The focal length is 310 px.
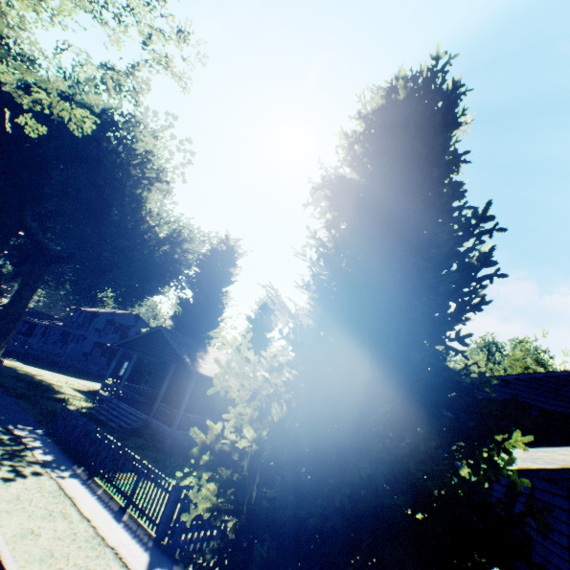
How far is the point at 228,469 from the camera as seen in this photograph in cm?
625

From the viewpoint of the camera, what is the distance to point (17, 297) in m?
32.9

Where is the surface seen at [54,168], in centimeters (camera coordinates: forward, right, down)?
(2656, -1974, -1004)

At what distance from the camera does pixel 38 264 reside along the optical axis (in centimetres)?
3355

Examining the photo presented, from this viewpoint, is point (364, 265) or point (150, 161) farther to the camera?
point (150, 161)

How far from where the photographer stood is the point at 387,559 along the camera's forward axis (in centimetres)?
425

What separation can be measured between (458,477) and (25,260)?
46.6m

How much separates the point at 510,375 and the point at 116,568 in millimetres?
18092

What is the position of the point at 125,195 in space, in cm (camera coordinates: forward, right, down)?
(2743, -1417, -794)

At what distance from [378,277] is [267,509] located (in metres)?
4.68

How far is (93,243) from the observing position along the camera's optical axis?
2744cm

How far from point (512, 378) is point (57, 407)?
1054 inches

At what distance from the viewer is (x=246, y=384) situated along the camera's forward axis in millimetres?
6882

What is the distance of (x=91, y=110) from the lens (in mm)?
28264

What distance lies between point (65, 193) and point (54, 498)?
26.1 meters

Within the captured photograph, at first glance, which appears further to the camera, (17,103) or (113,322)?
(113,322)

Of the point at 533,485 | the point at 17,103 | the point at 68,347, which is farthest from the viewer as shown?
the point at 68,347

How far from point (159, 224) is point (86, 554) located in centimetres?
2988

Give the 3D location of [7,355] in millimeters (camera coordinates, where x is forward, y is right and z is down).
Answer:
(34813, -30493, 7749)

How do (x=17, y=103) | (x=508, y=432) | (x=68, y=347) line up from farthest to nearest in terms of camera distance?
(x=68, y=347) > (x=17, y=103) > (x=508, y=432)

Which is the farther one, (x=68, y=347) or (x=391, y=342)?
(x=68, y=347)

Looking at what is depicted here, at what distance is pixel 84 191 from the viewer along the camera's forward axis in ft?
87.2

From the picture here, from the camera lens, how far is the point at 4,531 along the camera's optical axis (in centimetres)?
692
